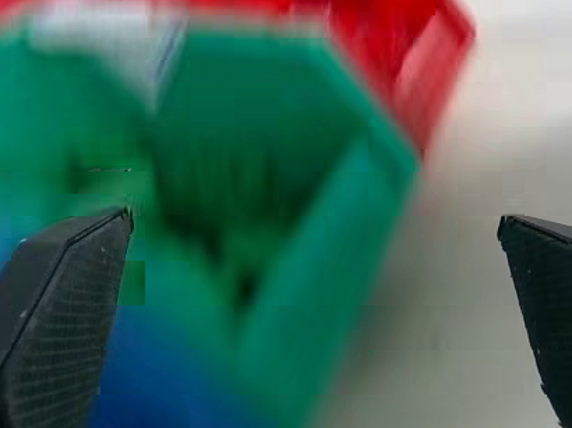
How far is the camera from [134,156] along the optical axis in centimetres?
23.4

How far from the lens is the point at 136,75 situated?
22.6 centimetres

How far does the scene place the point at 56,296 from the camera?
6.8cm

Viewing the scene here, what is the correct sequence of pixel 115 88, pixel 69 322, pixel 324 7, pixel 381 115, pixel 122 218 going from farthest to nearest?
pixel 324 7 → pixel 115 88 → pixel 381 115 → pixel 122 218 → pixel 69 322

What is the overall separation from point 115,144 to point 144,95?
0.025 metres

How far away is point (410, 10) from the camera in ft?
0.950

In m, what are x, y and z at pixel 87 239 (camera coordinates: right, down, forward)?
(-0.029, 0.004, 0.080)

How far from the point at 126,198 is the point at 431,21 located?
0.177 m

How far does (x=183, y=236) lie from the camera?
199mm

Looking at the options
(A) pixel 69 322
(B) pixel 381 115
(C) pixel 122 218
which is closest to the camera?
(A) pixel 69 322

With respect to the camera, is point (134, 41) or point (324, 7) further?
point (324, 7)

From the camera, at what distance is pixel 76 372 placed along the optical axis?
7.4 centimetres

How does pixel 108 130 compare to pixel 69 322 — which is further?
pixel 108 130

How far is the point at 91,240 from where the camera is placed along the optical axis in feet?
0.267

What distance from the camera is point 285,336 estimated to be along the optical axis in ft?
0.461

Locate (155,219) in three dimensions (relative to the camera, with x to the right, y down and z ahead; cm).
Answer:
(-4.9, 0.2, 20.6)

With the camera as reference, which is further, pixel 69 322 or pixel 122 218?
pixel 122 218

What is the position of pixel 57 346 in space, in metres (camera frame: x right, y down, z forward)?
(-0.028, 0.017, 0.068)

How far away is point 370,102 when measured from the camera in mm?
198

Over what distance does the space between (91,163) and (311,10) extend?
165mm

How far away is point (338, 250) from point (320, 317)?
0.080 ft

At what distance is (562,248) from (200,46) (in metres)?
0.161

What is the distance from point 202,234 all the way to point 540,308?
131 millimetres
